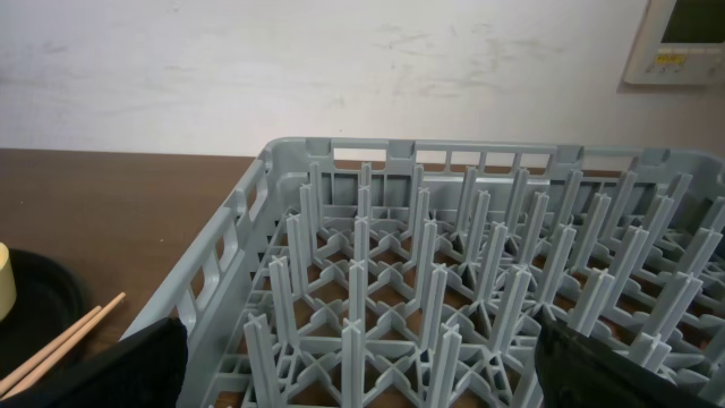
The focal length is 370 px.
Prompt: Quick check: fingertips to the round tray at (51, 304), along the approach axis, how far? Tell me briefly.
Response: 18.1 cm or so.

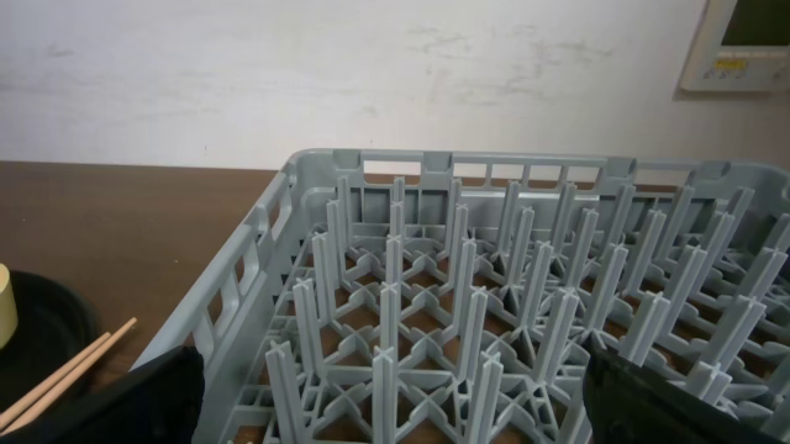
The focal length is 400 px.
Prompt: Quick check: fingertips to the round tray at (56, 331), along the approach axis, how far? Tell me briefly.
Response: 18.1 cm or so.

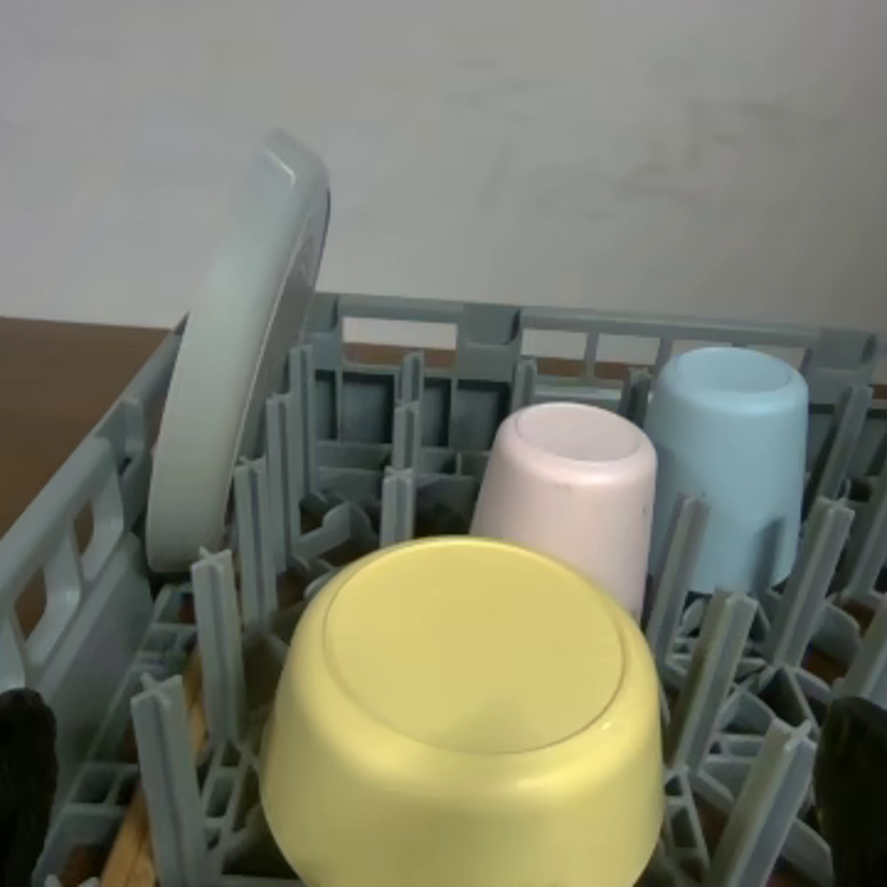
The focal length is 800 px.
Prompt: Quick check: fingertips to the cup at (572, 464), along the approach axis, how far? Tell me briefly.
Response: 17.0 cm or so.

